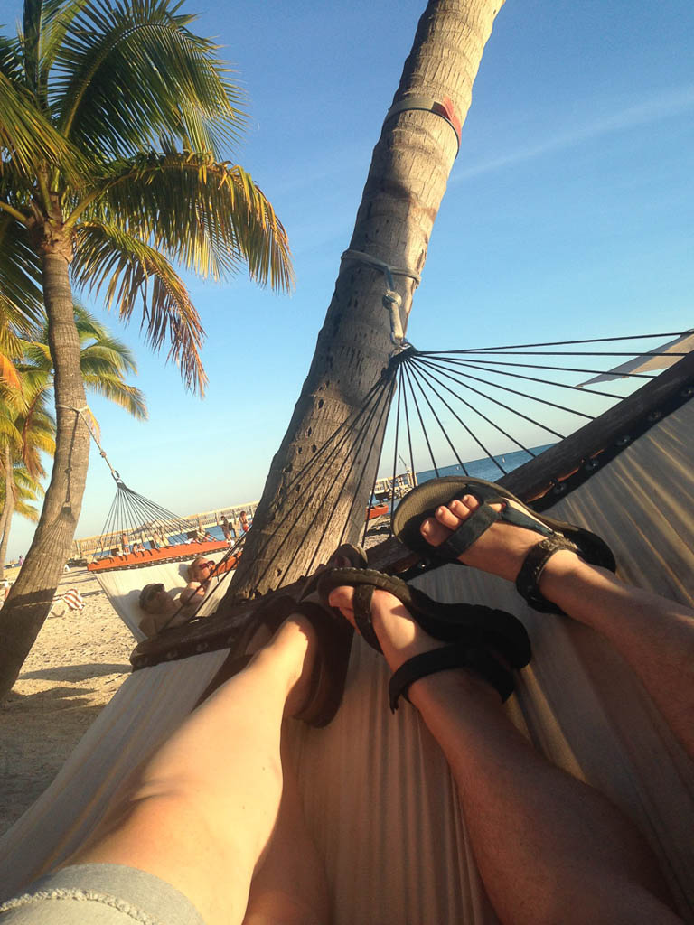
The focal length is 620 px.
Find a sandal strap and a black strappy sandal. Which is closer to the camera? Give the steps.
Sandal strap: at (447, 663), depth ≈ 61.5 cm
Black strappy sandal: at (485, 520), depth ≈ 70.1 cm
Compare the depths: 61.5 < 70.1
Closer: sandal strap
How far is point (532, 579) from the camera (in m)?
0.633
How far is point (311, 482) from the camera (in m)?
0.892
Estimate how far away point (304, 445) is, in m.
0.904
